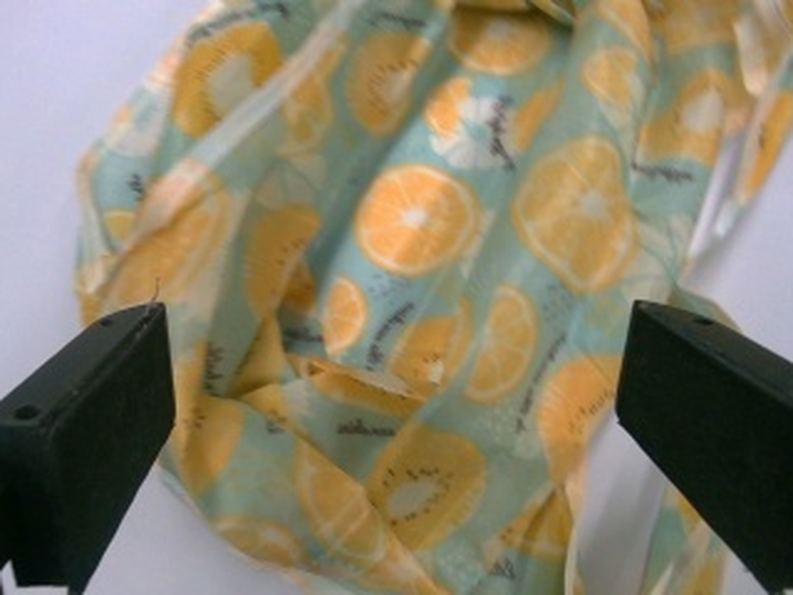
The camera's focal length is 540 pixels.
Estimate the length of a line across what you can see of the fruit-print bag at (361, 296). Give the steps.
Actual size ~ 21.6 cm
Endpoints: (80, 296), (690, 296)
Size in the image = 690 - 80 = 610 px
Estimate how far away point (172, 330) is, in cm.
14.5
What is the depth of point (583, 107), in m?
0.182
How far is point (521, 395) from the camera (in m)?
0.153
